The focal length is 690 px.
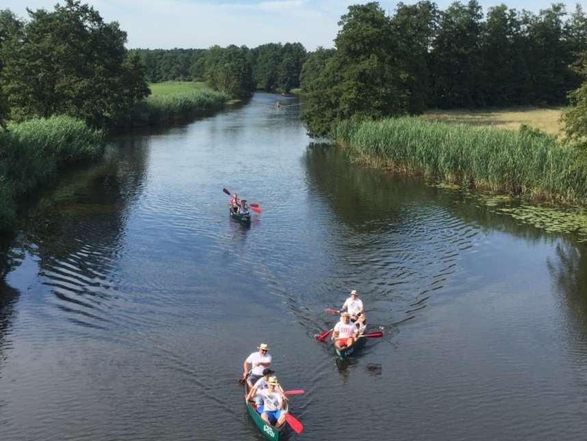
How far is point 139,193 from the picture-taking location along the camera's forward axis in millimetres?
38996

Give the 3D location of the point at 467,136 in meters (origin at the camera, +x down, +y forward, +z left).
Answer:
(-5.28, 42.93, -10.96)

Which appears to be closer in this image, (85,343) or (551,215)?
(85,343)

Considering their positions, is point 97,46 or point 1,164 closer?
point 1,164

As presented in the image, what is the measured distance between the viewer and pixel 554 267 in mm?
26473

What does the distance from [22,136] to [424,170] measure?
2543cm

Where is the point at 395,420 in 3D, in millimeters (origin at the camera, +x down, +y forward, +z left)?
(4293, 15005, -2188)

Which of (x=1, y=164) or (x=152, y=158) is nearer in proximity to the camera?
(x=1, y=164)

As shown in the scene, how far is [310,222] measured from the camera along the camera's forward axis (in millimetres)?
32708

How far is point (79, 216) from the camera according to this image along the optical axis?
3341cm

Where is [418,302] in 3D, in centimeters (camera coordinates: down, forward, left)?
(261, 2229, -405)

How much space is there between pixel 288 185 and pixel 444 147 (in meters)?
10.1

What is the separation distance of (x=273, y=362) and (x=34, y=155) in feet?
94.2

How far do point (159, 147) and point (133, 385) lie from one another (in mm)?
46691

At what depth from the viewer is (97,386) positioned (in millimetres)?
16233

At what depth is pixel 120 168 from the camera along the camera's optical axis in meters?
49.0

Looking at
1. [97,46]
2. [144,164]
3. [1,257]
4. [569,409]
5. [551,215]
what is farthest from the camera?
[97,46]

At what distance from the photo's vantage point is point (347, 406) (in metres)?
15.7

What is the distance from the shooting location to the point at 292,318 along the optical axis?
20.7m

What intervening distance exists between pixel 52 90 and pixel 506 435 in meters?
54.6

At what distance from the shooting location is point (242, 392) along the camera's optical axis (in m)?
16.2

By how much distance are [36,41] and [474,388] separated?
183 ft

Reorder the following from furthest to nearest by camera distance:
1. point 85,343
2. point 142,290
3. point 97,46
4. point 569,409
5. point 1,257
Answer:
1. point 97,46
2. point 1,257
3. point 142,290
4. point 85,343
5. point 569,409
